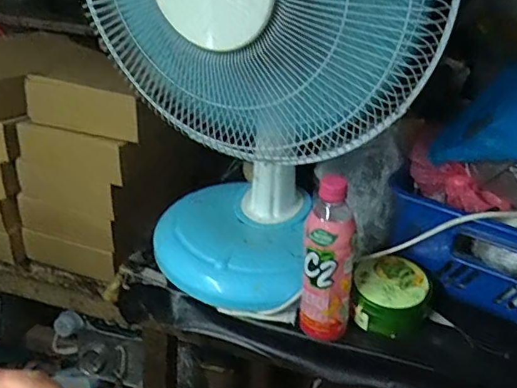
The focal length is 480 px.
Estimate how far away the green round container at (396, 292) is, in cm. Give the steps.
Edges: (392, 255), (392, 339)
True span ≈ 11.0 cm
Span in pixels = 339 - 255 = 84 px
Distance from the camera = focal length × true span / span in pixels = 480 × 11.0 / 84 = 62.9 cm
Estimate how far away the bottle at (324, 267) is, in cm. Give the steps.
Edges: (333, 174), (323, 341)
True span ≈ 19.7 cm
Span in pixels = √((333 - 323)² + (341 - 174)²) = 167 px
Distance from the camera = focal length × true span / span in pixels = 480 × 19.7 / 167 = 56.6 cm
